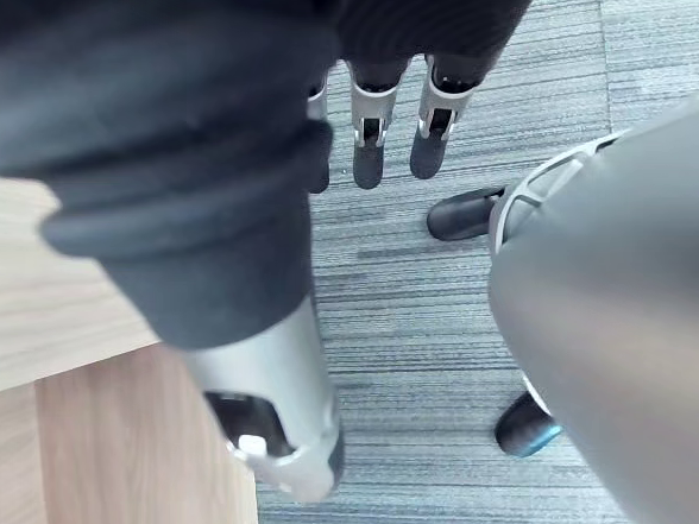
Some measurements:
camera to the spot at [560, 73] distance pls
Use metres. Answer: Looks like 0.551 m.
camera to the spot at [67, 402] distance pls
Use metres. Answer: Looks like 0.570 m.
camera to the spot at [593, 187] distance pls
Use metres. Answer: Looks like 0.147 m.
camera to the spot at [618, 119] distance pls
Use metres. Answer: Looks like 0.540 m.
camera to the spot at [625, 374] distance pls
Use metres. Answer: Looks like 0.109 m.
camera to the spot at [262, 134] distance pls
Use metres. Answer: Looks like 0.043 m.
